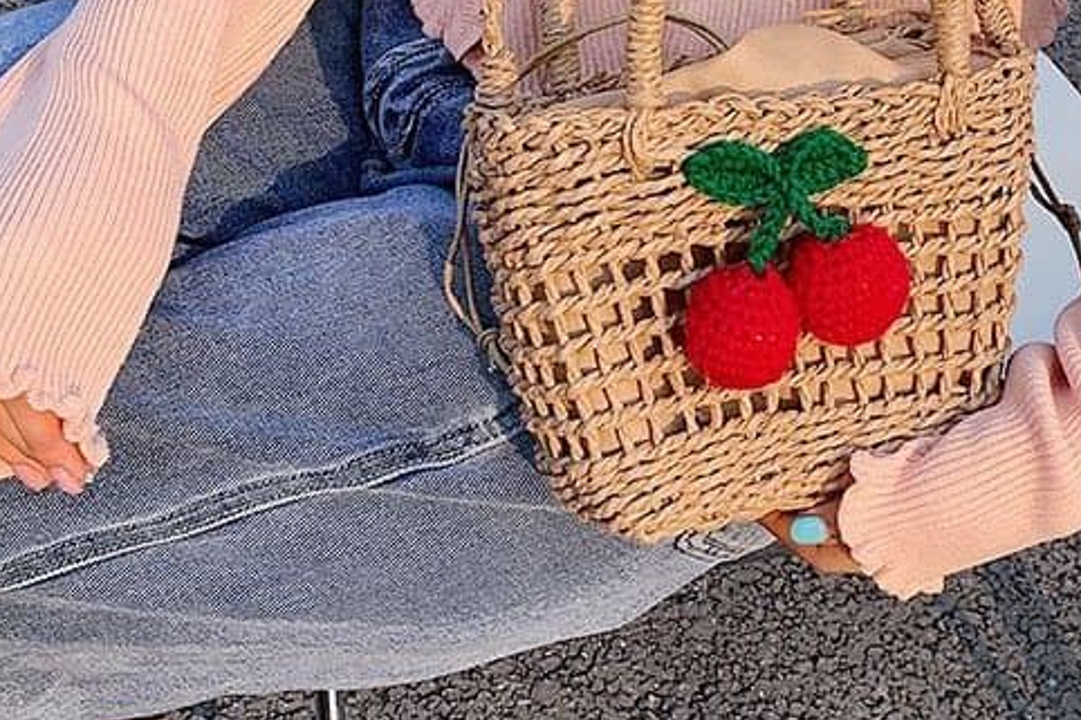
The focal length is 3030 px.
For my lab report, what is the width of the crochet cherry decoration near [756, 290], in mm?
85 mm

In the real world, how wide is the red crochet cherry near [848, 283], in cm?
roughly 4.1 cm

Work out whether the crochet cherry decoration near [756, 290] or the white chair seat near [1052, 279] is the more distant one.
The white chair seat is farther.

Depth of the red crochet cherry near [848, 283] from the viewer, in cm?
Its depth is about 101.8 cm.

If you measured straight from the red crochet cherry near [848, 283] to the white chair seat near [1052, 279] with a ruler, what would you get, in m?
Roughly 0.249 m.

